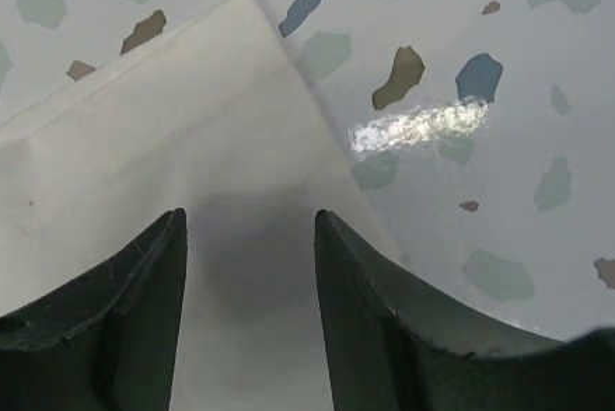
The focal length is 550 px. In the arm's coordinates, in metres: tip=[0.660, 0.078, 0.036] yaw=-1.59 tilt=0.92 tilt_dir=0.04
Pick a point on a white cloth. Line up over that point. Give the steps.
White cloth: at (203, 122)
Spot straight below the gripper: (251, 222)
Offset right in the picture ~ -0.014 m
Offset up in the picture ~ 0.029 m
Picture right, in the arm's axes = (cos(yaw), sin(yaw)) = (cos(-1.59), sin(-1.59)) = (-0.019, -1.000)
Picture up, in the arm's axes = (-sin(yaw), cos(yaw)) = (1.000, -0.019)
Move = offset right * picture right + offset up * picture up = -0.014 * (-0.019, -1.000) + 0.029 * (1.000, -0.019) = (0.029, 0.013) m
New position = tip + move = (0.660, 0.078) + (0.029, 0.013) = (0.689, 0.091) m
Length of the move = sqrt(0.029**2 + 0.013**2) = 0.032 m
Lined up before moving (within 0.02 m)? 0.032 >= 0.02, so no
